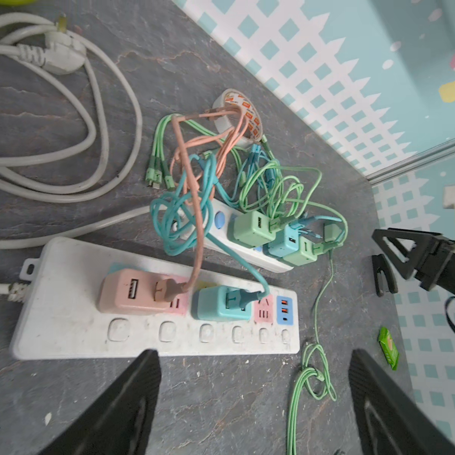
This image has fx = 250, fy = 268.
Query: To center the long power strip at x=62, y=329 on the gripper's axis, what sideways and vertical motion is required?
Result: Move 13.1 cm to the left and 5.5 cm down.
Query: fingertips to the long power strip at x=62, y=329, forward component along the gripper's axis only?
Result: 6.3 cm ahead.
